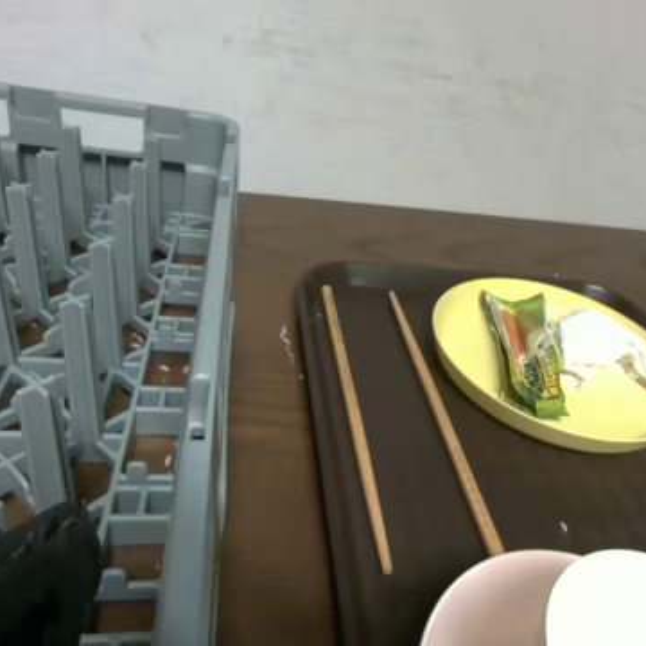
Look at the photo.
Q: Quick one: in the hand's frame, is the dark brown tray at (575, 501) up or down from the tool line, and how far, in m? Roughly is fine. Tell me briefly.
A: It's 0.15 metres down.
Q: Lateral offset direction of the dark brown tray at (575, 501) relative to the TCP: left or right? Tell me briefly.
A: Looks like right.
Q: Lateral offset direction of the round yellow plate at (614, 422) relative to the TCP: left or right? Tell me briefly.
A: Looks like right.
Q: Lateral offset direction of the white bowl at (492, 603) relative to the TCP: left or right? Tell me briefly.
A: Looks like right.
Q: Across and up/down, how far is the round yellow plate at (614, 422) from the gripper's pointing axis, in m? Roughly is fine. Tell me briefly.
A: Go 0.16 metres right and 0.15 metres down.
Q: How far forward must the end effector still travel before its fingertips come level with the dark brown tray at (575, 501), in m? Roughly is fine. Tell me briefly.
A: Roughly 0.17 metres.
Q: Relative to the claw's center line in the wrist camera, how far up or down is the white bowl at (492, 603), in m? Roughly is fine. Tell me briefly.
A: 0.12 metres down in the tool frame.
